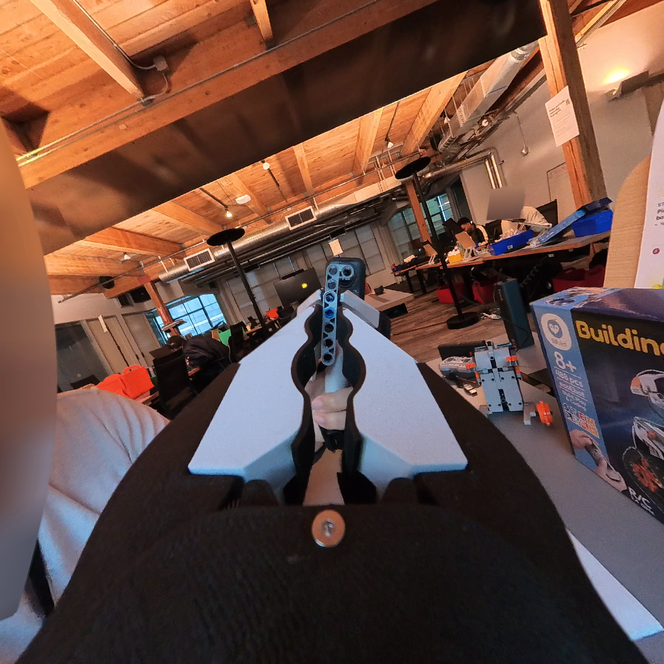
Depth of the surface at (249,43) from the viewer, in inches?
Depth: 100.1in.
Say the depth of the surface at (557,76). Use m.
Its depth is about 2.626m.
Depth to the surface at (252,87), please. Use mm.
Depth: 2668mm.
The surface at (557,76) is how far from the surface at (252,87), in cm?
It comes to 285.5cm.
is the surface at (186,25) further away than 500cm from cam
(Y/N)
N
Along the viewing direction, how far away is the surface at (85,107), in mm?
Estimated at 2676mm.
